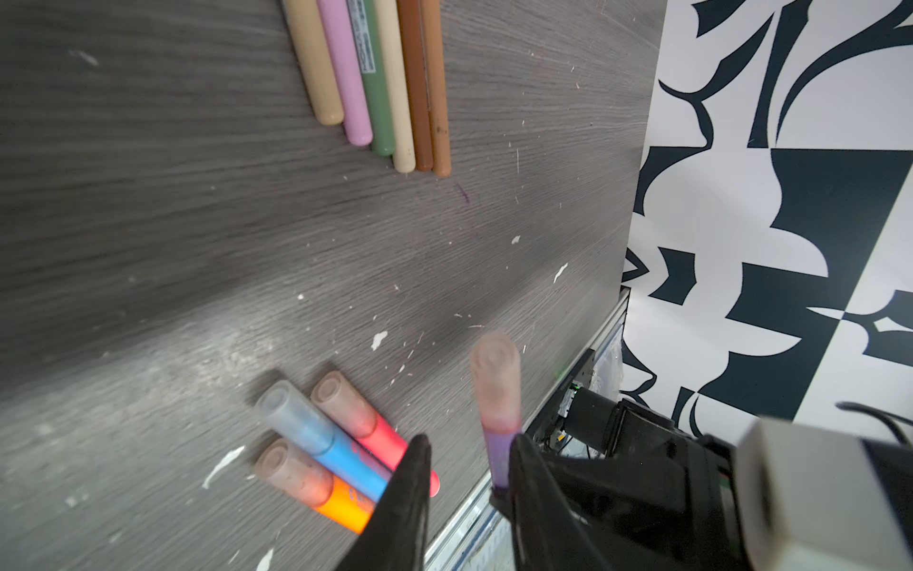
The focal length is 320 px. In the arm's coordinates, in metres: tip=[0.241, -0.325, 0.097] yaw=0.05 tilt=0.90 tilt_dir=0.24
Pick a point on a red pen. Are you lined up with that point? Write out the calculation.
Red pen: pixel (337, 399)
Spot straight below the gripper: (317, 353)
Gap right in the picture ≈ 0.001 m
Gap up in the picture ≈ -0.017 m
Picture right, in the arm's axes = (cos(yaw), sin(yaw)) = (cos(0.05), sin(0.05)) = (0.999, 0.050)
Picture up, in the arm's axes = (-sin(yaw), cos(yaw)) = (-0.050, 0.999)
Move = gap right * picture right + gap up * picture up = 0.001 * (0.999, 0.050) + (-0.017) * (-0.050, 0.999) = (0.002, -0.017) m
New position = tip + move = (0.241, -0.325) + (0.002, -0.017) = (0.243, -0.342) m
Distance to move = sqrt(0.002^2 + (-0.017)^2) = 0.017 m
Lined up (within 0.02 m)? 0.017 < 0.02, so yes
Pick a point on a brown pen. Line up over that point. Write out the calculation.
Brown pen: pixel (410, 18)
Spot straight below the gripper: (317, 353)
Gap right in the picture ≈ 0.052 m
Gap up in the picture ≈ 0.131 m
Picture right, in the arm's axes = (cos(yaw), sin(yaw)) = (cos(0.05), sin(0.05)) = (0.999, 0.050)
Picture up, in the arm's axes = (-sin(yaw), cos(yaw)) = (-0.050, 0.999)
Move = gap right * picture right + gap up * picture up = 0.052 * (0.999, 0.050) + 0.131 * (-0.050, 0.999) = (0.045, 0.133) m
New position = tip + move = (0.241, -0.325) + (0.045, 0.133) = (0.286, -0.192) m
Distance to move = sqrt(0.045^2 + 0.133^2) = 0.140 m
Lined up before the move (within 0.02 m)? 0.140 >= 0.02, so no
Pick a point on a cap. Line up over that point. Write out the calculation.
Cap: pixel (290, 413)
Spot straight below the gripper: (317, 353)
Gap right in the picture ≈ -0.019 m
Gap up in the picture ≈ -0.011 m
Picture right, in the arm's axes = (cos(yaw), sin(yaw)) = (cos(0.05), sin(0.05)) = (0.999, 0.050)
Picture up, in the arm's axes = (-sin(yaw), cos(yaw)) = (-0.050, 0.999)
Move = gap right * picture right + gap up * picture up = -0.019 * (0.999, 0.050) + (-0.011) * (-0.050, 0.999) = (-0.018, -0.012) m
New position = tip + move = (0.241, -0.325) + (-0.018, -0.012) = (0.223, -0.337) m
Distance to move = sqrt((-0.018)^2 + (-0.012)^2) = 0.022 m
Lined up before the move (within 0.02 m)? 0.022 >= 0.02, so no
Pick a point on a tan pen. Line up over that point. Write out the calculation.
Tan pen: pixel (315, 50)
Spot straight below the gripper: (317, 353)
Gap right in the picture ≈ 0.010 m
Gap up in the picture ≈ 0.112 m
Picture right, in the arm's axes = (cos(yaw), sin(yaw)) = (cos(0.05), sin(0.05)) = (0.999, 0.050)
Picture up, in the arm's axes = (-sin(yaw), cos(yaw)) = (-0.050, 0.999)
Move = gap right * picture right + gap up * picture up = 0.010 * (0.999, 0.050) + 0.112 * (-0.050, 0.999) = (0.004, 0.112) m
New position = tip + move = (0.241, -0.325) + (0.004, 0.112) = (0.245, -0.213) m
Distance to move = sqrt(0.004^2 + 0.112^2) = 0.112 m
Lined up before the move (within 0.02 m)? 0.112 >= 0.02, so no
